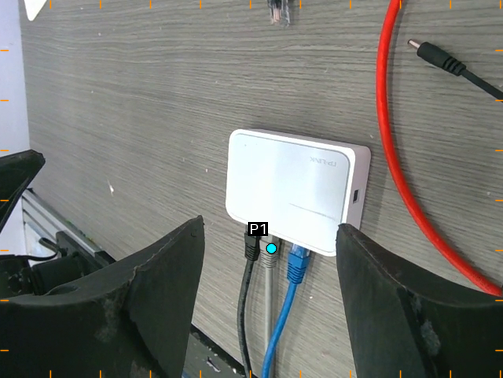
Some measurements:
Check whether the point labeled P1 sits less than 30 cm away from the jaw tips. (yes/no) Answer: yes
